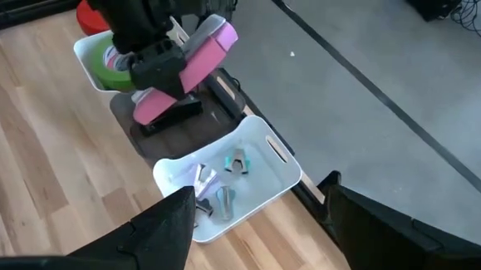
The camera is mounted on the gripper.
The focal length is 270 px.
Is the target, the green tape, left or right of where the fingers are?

Left

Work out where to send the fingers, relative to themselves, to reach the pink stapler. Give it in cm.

Left 5.2 centimetres, up 6.2 centimetres, forward 27.1 centimetres

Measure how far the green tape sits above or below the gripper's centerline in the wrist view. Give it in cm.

Up 0.8 centimetres

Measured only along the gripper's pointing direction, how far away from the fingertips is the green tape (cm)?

37.7 centimetres

